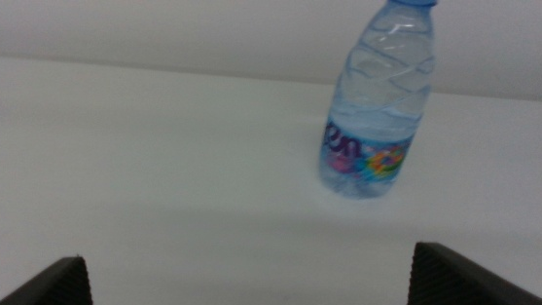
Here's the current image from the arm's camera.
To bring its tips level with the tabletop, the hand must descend 140 millimeters.
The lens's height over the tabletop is 240 millimeters.
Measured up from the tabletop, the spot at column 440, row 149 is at 0 millimeters.
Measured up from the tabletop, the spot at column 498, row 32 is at 56 millimeters.
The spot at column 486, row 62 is 18 millimeters above the tabletop.
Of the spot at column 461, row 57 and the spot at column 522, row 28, the spot at column 461, row 57 is lower.
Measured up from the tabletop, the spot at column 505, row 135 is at 0 millimeters.
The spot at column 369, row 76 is 111 millimeters above the tabletop.
